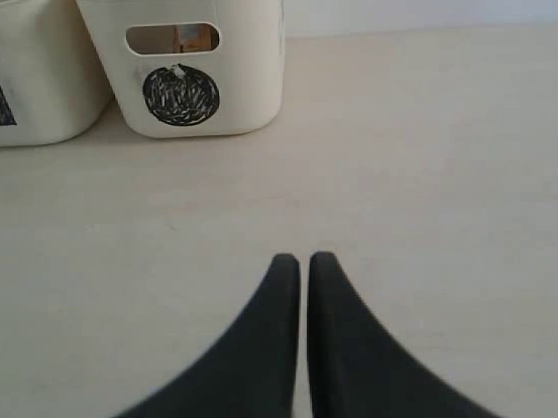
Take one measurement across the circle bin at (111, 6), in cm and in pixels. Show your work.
True size ≈ 16.6 cm
Edges: (92, 37), (282, 33)
Size in pixels = √((282 - 92)² + (37 - 33)²) = 190 px
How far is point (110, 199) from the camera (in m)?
0.42
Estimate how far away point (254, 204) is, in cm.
40.0
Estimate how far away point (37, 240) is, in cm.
38.2
